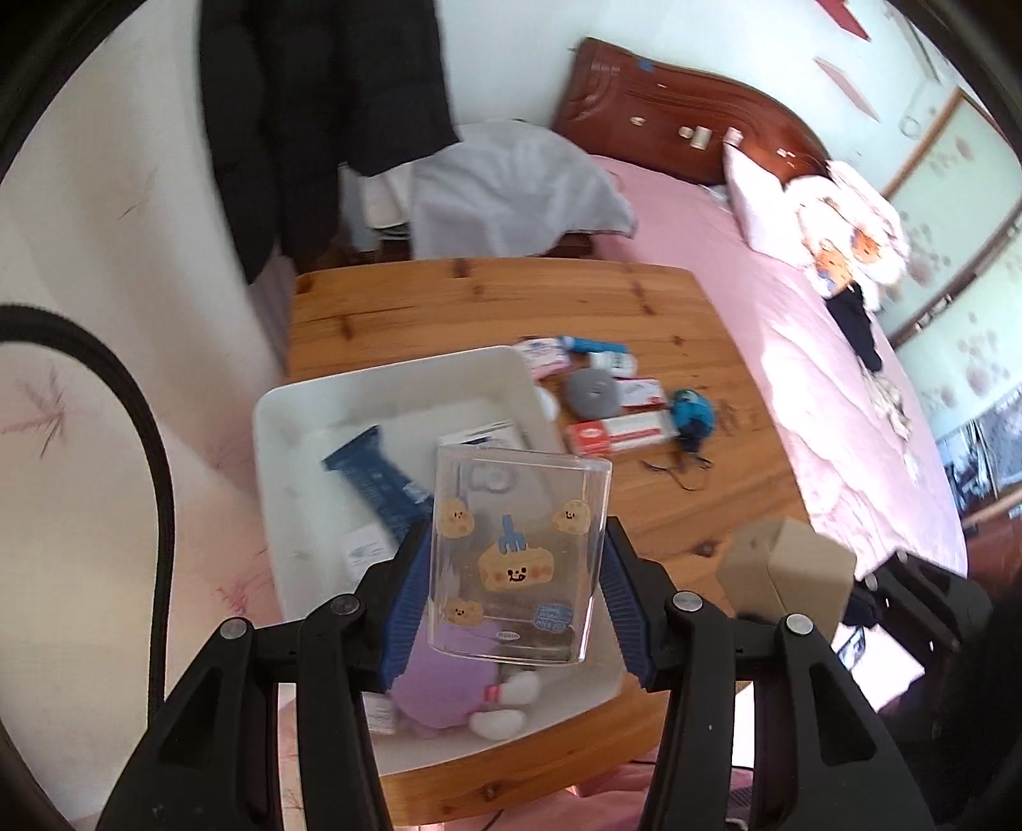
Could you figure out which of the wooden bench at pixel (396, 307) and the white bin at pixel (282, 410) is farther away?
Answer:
The wooden bench
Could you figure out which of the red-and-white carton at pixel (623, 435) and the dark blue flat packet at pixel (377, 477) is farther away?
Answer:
The red-and-white carton
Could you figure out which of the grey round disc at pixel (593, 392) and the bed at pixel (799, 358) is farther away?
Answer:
The bed
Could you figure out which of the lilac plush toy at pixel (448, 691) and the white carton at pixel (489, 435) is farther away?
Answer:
The white carton
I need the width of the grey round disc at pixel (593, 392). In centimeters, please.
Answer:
6.3 cm
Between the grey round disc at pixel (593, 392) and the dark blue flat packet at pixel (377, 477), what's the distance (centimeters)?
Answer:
24.0 cm
